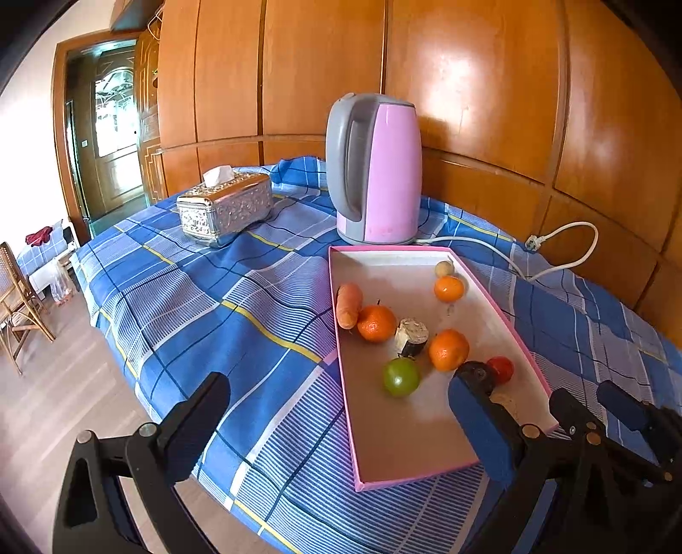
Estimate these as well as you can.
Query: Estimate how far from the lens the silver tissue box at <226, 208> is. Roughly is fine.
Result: The camera is 16 in from the silver tissue box at <226, 208>.
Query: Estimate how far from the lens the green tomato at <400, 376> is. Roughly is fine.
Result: The camera is 8 in from the green tomato at <400, 376>.
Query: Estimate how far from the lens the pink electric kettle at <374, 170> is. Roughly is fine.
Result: The camera is 13 in from the pink electric kettle at <374, 170>.
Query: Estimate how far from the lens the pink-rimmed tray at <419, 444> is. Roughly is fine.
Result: The camera is 7 in from the pink-rimmed tray at <419, 444>.
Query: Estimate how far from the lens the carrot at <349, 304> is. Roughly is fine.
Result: The camera is 10 in from the carrot at <349, 304>.
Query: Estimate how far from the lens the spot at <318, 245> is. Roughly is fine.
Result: The camera is 16 in from the spot at <318, 245>.
